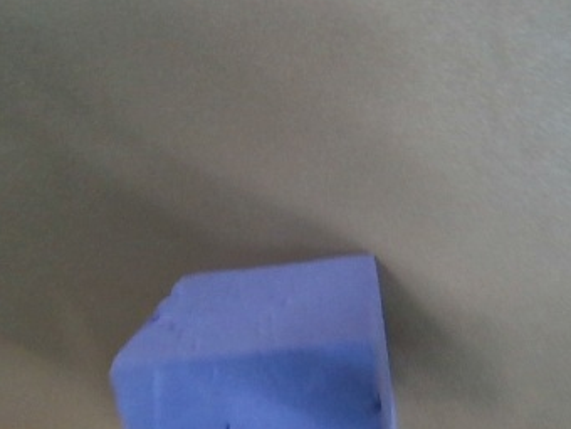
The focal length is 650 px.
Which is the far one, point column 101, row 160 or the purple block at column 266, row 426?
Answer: point column 101, row 160
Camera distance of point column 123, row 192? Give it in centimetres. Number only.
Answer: 19.2
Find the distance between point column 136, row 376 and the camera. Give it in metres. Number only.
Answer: 0.141
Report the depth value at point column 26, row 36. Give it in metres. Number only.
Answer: 0.185
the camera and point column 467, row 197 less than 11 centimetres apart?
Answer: no
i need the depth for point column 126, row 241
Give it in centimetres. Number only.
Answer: 19.6
